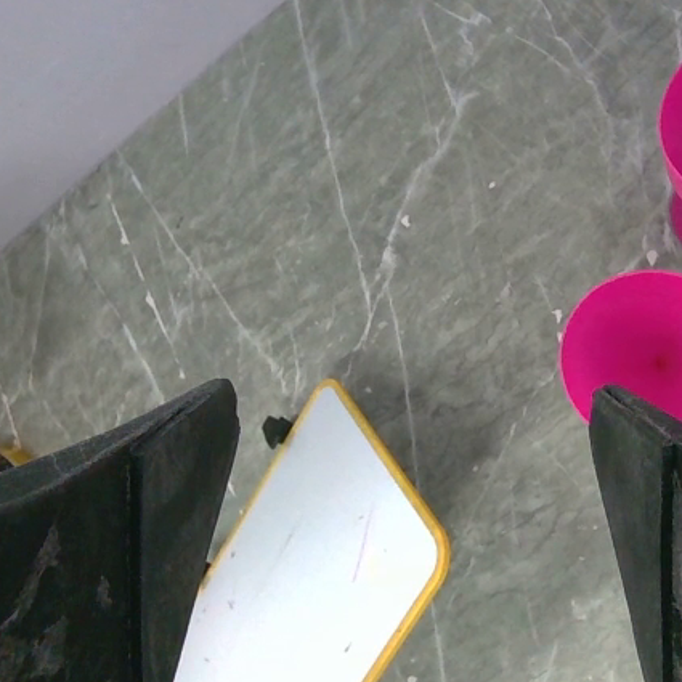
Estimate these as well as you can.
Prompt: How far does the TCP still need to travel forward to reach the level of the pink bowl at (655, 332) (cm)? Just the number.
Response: 14.0

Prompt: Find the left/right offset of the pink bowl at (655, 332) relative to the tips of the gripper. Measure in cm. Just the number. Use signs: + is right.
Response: 12.6

